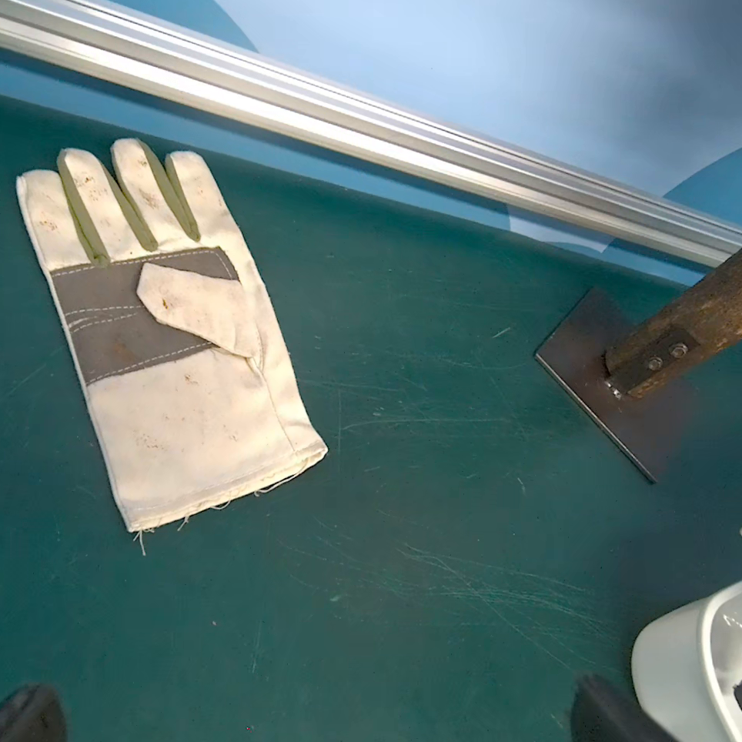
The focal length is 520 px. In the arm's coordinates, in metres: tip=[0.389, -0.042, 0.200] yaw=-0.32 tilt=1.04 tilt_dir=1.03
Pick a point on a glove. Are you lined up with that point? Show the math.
Glove: pixel (203, 430)
Where the gripper would land if lowered vertically: (179, 702)
Offset right in the image ≈ -0.004 m
Offset up in the image ≈ 0.129 m
Image right, in the arm's axes = (cos(yaw), sin(yaw)) = (cos(-0.32), sin(-0.32)) = (0.949, -0.315)
Image up, in the arm's axes = (-sin(yaw), cos(yaw)) = (0.315, 0.949)
Move = offset right · image right + offset up · image up = -0.004 · (0.949, -0.315) + 0.129 · (0.315, 0.949) = (0.037, 0.124) m
Goal = tip + move = (0.389, -0.042) + (0.037, 0.124) = (0.426, 0.082) m
Distance to move = √(0.037² + 0.124²) = 0.129 m
Lined up (within 0.02 m)? 0.129 ≥ 0.02, so no
